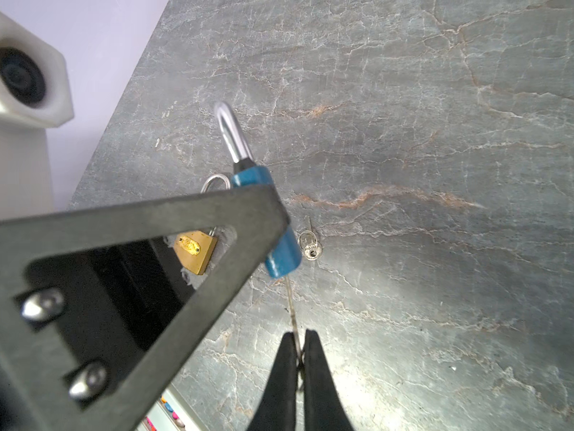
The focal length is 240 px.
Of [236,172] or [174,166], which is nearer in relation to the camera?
[236,172]

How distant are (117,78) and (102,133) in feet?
0.352

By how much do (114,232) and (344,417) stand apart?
0.073m

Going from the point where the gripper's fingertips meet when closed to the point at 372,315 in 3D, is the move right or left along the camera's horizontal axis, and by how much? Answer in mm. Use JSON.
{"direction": "right", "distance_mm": 72}

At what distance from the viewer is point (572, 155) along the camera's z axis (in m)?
0.172

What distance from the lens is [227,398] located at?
0.850 ft

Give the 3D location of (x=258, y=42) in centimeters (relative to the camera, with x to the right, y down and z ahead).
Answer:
(-4.0, -23.3, 34.3)

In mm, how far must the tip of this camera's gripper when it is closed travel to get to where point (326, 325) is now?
146

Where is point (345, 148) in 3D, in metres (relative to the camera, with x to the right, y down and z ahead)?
(0.063, -0.067, 0.254)

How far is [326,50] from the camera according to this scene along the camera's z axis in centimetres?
28.9

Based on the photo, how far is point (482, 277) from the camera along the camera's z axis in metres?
0.184

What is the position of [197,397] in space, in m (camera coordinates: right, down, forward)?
(-0.096, 0.185, 0.274)

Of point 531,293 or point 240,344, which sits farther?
point 240,344

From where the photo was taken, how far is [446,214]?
0.663ft

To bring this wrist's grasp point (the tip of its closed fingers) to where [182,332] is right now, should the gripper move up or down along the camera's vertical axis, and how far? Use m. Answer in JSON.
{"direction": "up", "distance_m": 0.017}

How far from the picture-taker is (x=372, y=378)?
8.06 inches

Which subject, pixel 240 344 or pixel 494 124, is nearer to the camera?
pixel 494 124

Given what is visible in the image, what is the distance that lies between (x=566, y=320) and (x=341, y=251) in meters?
0.162

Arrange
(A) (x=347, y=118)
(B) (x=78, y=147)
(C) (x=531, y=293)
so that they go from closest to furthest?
(C) (x=531, y=293), (A) (x=347, y=118), (B) (x=78, y=147)

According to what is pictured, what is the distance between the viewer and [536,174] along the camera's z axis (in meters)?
0.180

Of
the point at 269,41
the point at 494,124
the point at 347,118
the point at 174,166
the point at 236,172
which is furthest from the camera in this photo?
the point at 174,166

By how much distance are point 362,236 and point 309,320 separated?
0.302 ft

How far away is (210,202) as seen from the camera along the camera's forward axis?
0.070 m

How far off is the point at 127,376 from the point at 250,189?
57 mm

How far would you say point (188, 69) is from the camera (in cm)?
40.3

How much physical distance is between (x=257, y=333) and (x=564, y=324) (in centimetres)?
24.7

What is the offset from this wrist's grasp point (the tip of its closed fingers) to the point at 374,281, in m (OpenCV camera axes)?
(0.076, 0.008, 0.121)
